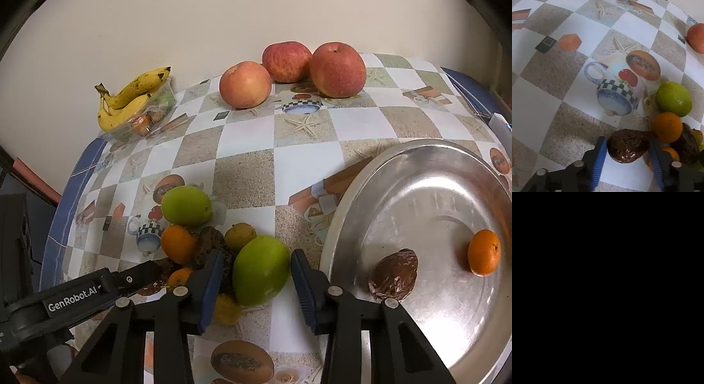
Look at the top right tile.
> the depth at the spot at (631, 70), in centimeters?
15.6 cm
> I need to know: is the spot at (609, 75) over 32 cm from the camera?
no
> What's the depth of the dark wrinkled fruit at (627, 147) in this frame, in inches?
4.1 in
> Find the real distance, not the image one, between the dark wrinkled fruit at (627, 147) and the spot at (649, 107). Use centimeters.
6.3 cm
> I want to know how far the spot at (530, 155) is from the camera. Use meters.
0.103 m
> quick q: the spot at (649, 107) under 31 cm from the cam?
yes
